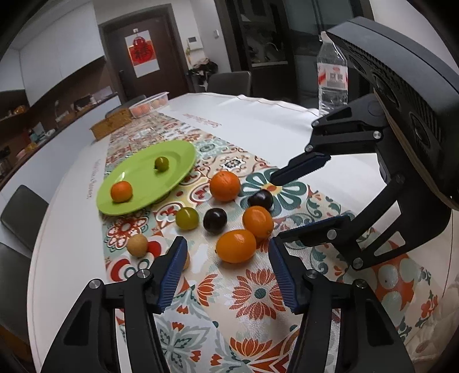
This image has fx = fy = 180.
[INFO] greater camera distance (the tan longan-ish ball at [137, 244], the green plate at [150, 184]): green plate
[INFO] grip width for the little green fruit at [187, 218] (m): 0.027
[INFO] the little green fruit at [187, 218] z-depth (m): 0.195
